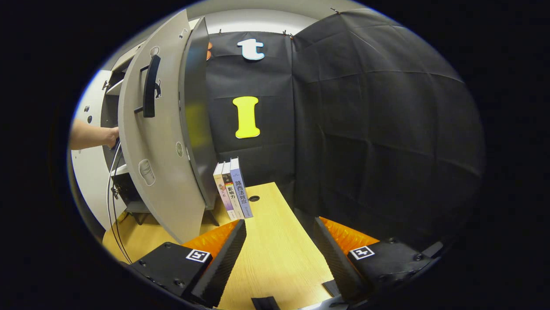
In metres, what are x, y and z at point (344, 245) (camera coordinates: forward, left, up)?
(0.074, -0.052, -0.076)

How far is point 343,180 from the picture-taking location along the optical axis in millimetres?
719

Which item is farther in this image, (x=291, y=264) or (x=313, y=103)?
(x=313, y=103)

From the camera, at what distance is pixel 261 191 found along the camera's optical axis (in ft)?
2.548

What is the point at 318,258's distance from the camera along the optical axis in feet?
0.981

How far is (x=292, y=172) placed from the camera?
109.7cm

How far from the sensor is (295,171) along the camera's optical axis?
1.106m

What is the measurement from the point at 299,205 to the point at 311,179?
357 millimetres

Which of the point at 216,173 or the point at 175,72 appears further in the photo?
the point at 216,173

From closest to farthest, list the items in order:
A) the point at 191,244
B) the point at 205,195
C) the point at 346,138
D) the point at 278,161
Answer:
the point at 191,244 → the point at 205,195 → the point at 346,138 → the point at 278,161

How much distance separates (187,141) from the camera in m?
0.366

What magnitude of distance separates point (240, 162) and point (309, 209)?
0.688 meters

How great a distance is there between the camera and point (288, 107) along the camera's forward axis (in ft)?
3.107

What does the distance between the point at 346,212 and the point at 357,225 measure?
129mm

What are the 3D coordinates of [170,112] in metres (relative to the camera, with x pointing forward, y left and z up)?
(0.271, 0.270, 0.127)

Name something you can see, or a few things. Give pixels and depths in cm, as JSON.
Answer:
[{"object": "open door", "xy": [158, 146], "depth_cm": 21.5}, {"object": "table", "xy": [276, 256], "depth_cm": 33.1}]

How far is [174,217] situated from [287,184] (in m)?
0.961

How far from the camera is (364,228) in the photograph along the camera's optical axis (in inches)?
23.50
